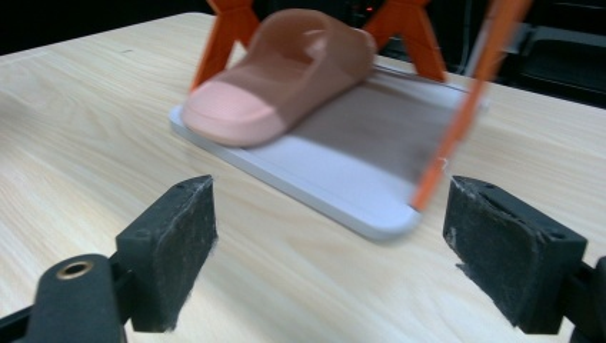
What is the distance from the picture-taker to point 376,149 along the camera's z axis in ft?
0.86

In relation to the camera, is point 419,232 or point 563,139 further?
point 563,139

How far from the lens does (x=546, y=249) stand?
0.201ft

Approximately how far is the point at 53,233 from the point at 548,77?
1.26 m

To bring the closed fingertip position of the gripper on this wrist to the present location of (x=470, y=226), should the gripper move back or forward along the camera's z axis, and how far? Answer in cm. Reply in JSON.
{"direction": "back", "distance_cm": 3.0}

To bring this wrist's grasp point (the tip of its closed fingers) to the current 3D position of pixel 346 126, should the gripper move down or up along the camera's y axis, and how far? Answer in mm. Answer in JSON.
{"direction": "up", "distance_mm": 48}

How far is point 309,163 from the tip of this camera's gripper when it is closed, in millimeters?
133

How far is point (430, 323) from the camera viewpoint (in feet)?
0.53

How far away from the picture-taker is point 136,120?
12.01 inches

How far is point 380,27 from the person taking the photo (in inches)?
14.86

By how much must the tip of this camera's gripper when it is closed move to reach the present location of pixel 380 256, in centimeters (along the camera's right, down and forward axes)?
(4.0, 4.7, 8.1)

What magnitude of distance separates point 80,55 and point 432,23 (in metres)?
2.18

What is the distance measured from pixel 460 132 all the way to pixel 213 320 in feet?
0.61

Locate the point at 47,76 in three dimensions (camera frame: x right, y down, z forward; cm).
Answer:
(-31.2, -11.6, 37.7)

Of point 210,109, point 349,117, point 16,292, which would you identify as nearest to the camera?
point 16,292

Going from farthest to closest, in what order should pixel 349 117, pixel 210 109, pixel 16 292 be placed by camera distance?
pixel 349 117 > pixel 210 109 > pixel 16 292

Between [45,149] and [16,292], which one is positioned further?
[45,149]

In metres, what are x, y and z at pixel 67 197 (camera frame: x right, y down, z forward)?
(-0.169, 0.019, 0.223)

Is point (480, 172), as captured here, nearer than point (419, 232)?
No

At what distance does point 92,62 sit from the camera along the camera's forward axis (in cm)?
41.8

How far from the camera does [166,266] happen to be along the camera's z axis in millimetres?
66

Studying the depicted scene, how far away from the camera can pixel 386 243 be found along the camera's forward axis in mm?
200

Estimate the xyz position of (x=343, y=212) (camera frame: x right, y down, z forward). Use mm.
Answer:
(27, 27, 206)

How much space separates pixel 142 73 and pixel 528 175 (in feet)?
1.43

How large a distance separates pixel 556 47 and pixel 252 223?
142.8 centimetres

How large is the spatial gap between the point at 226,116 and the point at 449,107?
231 millimetres

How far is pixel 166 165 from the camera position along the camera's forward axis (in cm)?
25.4
